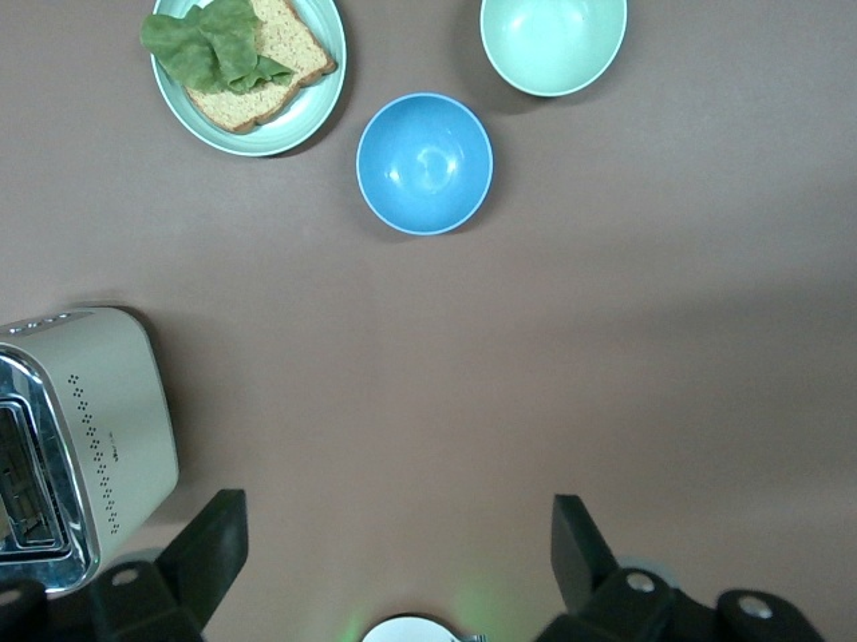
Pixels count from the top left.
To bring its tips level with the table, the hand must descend 17.4 in.
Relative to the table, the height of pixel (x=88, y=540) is 6.8 in.
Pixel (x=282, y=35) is 1.0 in above the table.
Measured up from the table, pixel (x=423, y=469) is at 0.0 in.
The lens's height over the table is 23.1 in.
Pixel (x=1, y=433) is 6.8 in above the table.
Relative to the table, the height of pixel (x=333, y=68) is 0.7 in.
